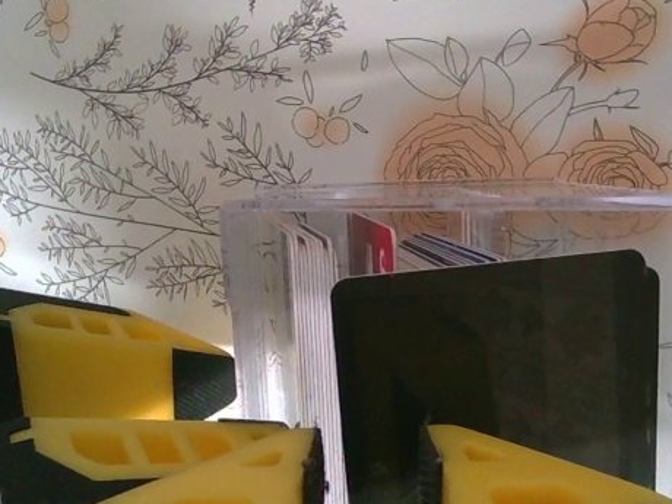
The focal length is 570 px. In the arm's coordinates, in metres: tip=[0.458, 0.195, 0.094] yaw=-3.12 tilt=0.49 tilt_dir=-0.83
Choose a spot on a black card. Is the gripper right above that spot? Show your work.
Black card: at (533, 352)
Where the gripper would land: (383, 436)
Error right in the image ≈ 0.025 m
Error up in the image ≈ 0.013 m
Image right, in the arm's axes = (cos(yaw), sin(yaw)) = (cos(-3.12), sin(-3.12)) = (-1.000, -0.022)
Image up, in the arm's axes = (-sin(yaw), cos(yaw)) = (0.022, -1.000)
Move = error right × image right + error up × image up = 0.025 × (-1.000, -0.022) + 0.013 × (0.022, -1.000) = (-0.025, -0.014) m
Goal = tip + move = (0.458, 0.195) + (-0.025, -0.014) = (0.433, 0.181) m
Distance to move = √((-0.025)² + (-0.014)²) = 0.029 m
Lined up (within 0.02 m)? 0.029 ≥ 0.02, so no
